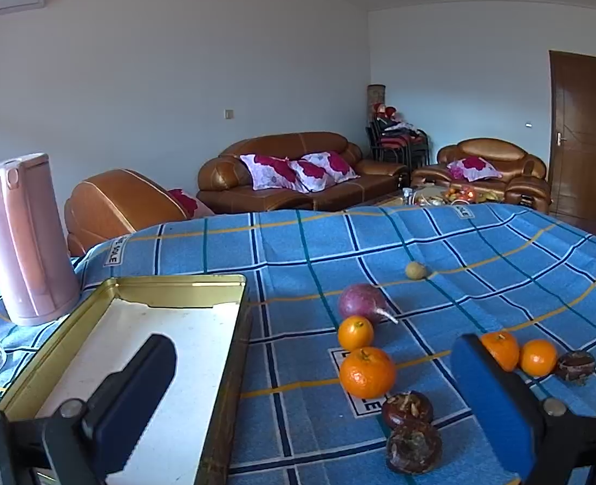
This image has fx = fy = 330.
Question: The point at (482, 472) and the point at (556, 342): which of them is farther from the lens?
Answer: the point at (556, 342)

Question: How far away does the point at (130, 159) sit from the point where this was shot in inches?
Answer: 91.2 inches

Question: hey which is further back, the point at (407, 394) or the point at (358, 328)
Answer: the point at (358, 328)

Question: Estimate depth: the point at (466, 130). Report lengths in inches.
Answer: 147.7 inches

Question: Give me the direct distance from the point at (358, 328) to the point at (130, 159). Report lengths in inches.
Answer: 100.3 inches

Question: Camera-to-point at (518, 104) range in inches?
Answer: 126.0 inches

